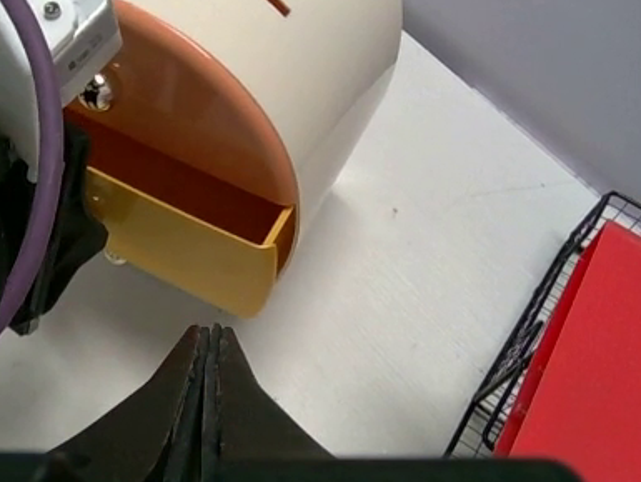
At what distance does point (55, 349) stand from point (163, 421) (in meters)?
0.409

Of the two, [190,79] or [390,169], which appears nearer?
[190,79]

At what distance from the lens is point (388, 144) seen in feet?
2.028

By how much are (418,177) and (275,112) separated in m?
0.305

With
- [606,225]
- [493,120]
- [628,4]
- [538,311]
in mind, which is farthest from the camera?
[493,120]

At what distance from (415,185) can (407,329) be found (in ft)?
0.468

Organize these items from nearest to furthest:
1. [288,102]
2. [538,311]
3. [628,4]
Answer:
[288,102]
[538,311]
[628,4]

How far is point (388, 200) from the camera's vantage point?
0.581 meters

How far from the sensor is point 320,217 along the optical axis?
559 millimetres

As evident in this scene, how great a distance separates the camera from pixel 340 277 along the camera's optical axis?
1.737ft

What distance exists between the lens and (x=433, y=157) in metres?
0.618

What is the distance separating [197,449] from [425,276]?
47.4 centimetres

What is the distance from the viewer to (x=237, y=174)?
0.341 meters

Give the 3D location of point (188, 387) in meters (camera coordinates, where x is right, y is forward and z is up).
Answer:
(-0.021, 0.102, -0.024)

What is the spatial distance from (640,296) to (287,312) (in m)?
0.278

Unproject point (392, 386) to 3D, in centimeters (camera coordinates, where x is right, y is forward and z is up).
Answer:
(5.2, 48.6, -10.7)

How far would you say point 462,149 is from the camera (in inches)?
24.74

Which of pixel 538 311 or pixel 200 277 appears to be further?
pixel 538 311

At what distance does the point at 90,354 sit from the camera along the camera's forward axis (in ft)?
1.503

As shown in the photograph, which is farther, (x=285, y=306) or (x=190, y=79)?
(x=285, y=306)

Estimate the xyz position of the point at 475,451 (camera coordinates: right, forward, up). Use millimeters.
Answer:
(108, 467, -148)

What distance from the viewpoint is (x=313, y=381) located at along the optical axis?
0.477 m

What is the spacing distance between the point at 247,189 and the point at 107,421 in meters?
0.263
